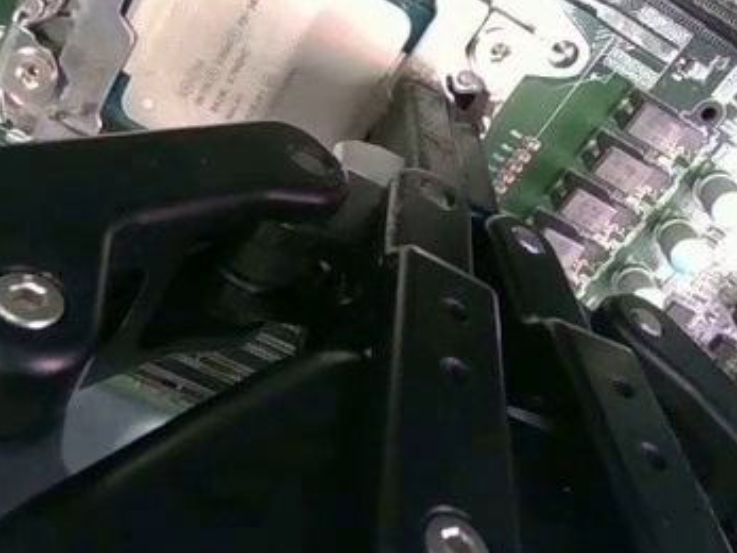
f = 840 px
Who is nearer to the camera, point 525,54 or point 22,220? point 22,220
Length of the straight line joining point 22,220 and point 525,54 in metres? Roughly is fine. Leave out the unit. 0.10
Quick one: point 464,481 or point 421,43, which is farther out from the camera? point 421,43
